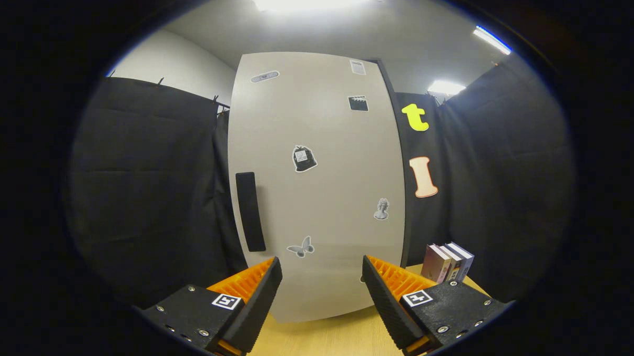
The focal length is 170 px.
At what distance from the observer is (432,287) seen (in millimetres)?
61

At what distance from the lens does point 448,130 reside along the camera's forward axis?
1.010 meters

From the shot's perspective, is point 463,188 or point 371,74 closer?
point 371,74

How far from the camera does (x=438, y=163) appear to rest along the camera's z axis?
1.038m

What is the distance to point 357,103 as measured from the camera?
328mm

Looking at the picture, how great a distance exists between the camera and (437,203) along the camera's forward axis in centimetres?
97.9

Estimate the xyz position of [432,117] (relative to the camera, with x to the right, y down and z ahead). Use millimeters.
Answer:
(957, -604, 1124)

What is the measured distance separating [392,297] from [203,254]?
111.2 cm

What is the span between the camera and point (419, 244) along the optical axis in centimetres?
95.1

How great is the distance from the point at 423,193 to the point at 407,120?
672 millimetres

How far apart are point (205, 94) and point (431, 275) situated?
2.394 meters

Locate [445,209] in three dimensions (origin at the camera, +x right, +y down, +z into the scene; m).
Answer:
(0.906, 0.240, 0.950)

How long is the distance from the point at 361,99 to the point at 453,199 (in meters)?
1.095

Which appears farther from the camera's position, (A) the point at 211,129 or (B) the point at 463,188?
(A) the point at 211,129

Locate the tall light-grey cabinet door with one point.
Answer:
[318, 185]

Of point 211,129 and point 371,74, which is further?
point 211,129

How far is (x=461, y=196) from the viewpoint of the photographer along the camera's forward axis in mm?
845

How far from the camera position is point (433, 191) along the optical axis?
100.3 centimetres
